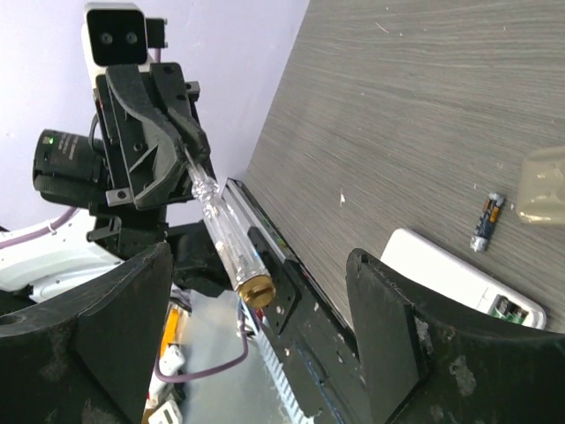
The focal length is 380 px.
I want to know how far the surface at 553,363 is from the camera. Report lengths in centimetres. about 4.8 centimetres
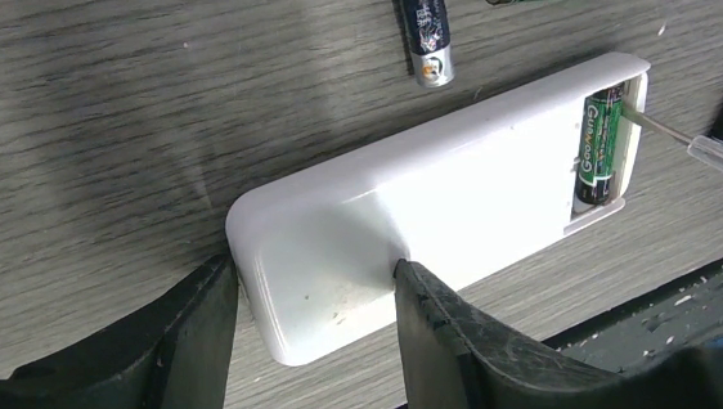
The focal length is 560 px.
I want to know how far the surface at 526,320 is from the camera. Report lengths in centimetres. about 23.1 centimetres
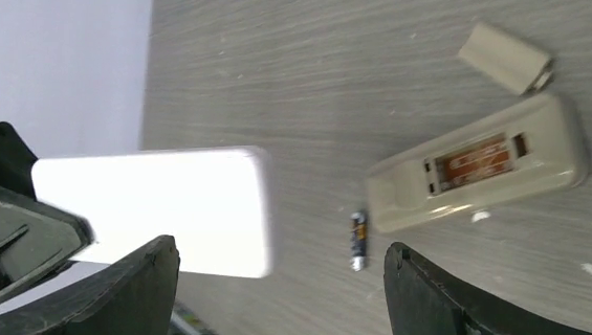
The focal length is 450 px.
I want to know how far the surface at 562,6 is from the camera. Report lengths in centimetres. about 24.1 centimetres
